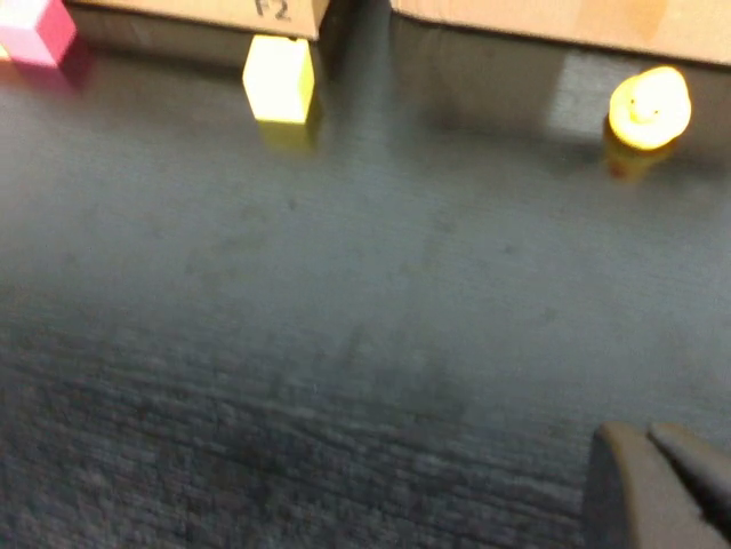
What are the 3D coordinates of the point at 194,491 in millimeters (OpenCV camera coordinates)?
(-89, 106, 368)

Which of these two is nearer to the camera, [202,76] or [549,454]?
[549,454]

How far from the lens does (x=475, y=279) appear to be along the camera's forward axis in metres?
0.41

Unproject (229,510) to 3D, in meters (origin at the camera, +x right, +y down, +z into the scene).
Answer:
(-0.070, 0.115, 0.363)

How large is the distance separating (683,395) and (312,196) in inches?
9.58

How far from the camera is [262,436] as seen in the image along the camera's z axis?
14.87 inches

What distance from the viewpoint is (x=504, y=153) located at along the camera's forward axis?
1.463 feet

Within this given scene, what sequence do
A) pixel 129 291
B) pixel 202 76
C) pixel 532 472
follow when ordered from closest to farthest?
pixel 532 472, pixel 129 291, pixel 202 76

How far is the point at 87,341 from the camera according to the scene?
0.41 metres

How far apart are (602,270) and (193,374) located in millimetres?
243

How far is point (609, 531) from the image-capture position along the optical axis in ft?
0.34

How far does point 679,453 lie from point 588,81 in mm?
412

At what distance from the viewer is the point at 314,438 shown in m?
0.38

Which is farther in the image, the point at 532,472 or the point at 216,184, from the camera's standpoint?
the point at 216,184

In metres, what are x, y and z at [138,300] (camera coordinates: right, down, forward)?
(-0.134, 0.006, 0.416)

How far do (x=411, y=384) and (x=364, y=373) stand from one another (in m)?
0.03

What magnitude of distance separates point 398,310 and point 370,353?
0.03 meters

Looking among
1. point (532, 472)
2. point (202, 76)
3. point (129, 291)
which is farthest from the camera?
point (202, 76)

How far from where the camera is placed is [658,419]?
367 mm

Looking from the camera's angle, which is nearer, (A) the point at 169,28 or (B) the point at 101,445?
(B) the point at 101,445

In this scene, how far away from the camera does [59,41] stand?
1.655ft

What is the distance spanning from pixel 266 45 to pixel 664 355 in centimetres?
30.7

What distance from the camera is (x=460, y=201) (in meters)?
0.43
